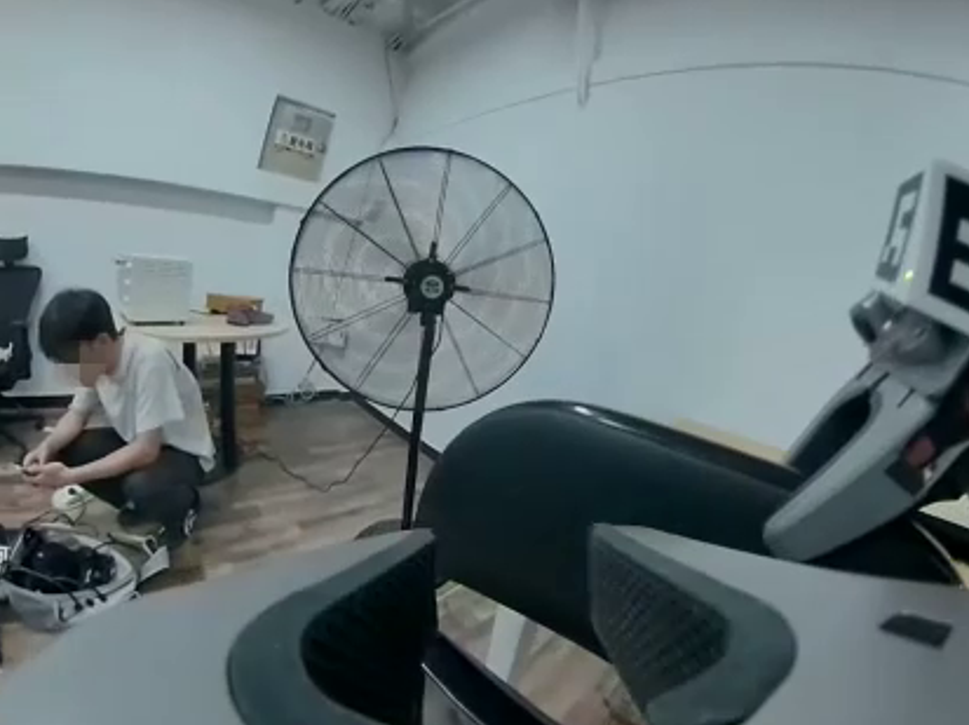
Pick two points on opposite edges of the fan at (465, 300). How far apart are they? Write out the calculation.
Actual span ≈ 75.2 cm
Edges: (332, 372), (549, 256)
Apparent span = √((549 - 332)² + (372 - 256)²) = 246 px
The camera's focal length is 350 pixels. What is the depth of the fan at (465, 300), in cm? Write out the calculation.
Distance = focal length · actual span / apparent span = 350 · 75.2 / 246 = 107.0 cm
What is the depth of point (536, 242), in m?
1.065
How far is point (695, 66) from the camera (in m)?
1.128
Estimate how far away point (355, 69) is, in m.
2.196
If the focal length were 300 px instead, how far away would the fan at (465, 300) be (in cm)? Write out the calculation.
Distance = focal length · actual span / apparent span = 300 · 75.2 / 246 = 91.7 cm
